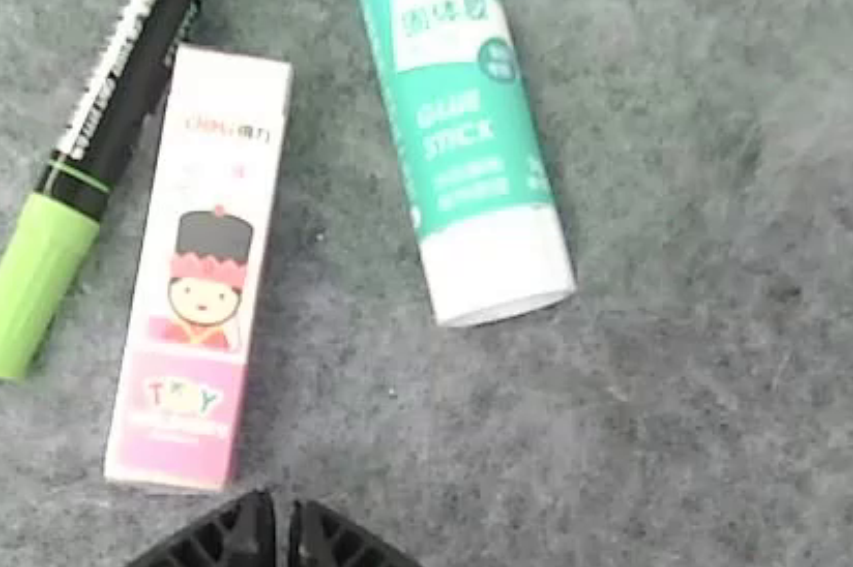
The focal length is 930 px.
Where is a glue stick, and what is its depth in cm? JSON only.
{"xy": [454, 87], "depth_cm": 12.5}
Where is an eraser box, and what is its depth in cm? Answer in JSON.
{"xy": [201, 276], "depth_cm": 12.1}
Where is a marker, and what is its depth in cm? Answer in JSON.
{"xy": [106, 129], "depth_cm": 12.8}
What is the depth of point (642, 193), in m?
0.142
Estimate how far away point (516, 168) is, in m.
0.125
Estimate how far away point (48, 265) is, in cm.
12.8
